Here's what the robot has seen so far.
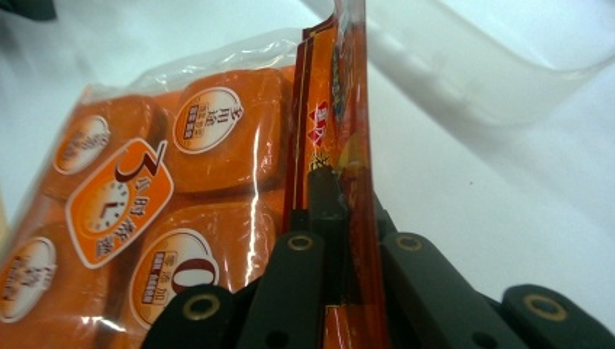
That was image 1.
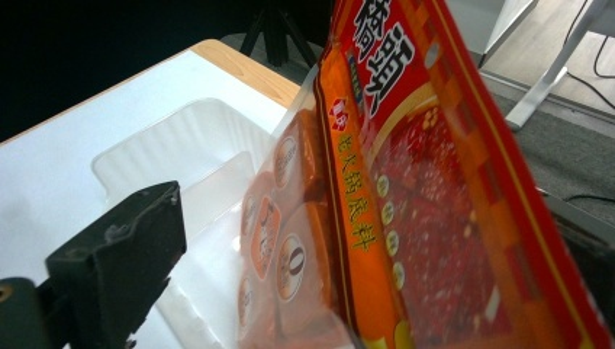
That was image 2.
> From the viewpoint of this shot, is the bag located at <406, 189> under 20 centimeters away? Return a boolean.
true
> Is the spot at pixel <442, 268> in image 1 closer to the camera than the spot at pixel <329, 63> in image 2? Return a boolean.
true
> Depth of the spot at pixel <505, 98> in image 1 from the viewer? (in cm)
around 18.0 centimeters
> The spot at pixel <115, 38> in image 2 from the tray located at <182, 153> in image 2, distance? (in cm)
around 83.1 centimeters
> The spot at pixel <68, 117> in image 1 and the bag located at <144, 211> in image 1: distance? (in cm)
around 10.9 centimeters
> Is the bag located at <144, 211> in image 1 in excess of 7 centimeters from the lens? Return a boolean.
true
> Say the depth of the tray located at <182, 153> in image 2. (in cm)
around 32.5 centimeters
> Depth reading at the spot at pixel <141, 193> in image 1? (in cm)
around 16.4 centimeters
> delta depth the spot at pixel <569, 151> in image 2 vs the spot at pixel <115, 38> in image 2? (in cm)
around 16.4 centimeters
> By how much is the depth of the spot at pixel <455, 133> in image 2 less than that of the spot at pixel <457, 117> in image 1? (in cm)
10.2 centimeters
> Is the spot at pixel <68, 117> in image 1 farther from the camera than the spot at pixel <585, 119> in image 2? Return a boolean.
false
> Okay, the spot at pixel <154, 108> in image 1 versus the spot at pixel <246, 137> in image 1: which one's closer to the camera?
the spot at pixel <246, 137> in image 1
